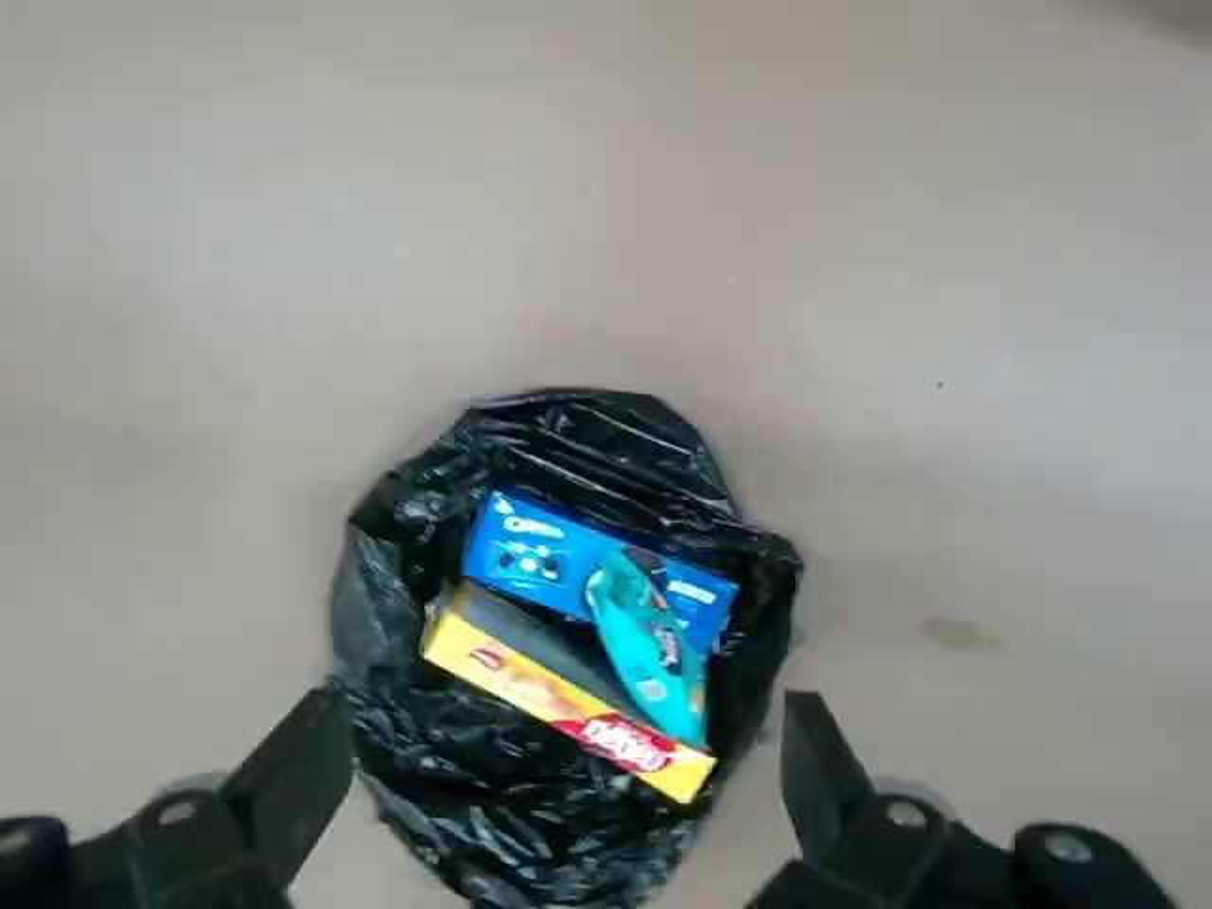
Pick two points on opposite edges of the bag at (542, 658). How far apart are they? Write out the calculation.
Real size ≈ 34.5 cm
Edges: (390, 827), (718, 465)
Apparent size = sqrt((718 - 390)^2 + (827 - 465)^2) = 488 px
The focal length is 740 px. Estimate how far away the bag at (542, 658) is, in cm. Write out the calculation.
Distance = focal length * real size / apparent size = 740 * 34.5 / 488 = 52.3 cm
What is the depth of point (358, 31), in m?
0.485
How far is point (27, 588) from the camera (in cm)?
53.2
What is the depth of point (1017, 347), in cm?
53.7
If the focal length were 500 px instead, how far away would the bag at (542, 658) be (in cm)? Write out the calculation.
Distance = focal length * real size / apparent size = 500 * 34.5 / 488 = 35.3 cm
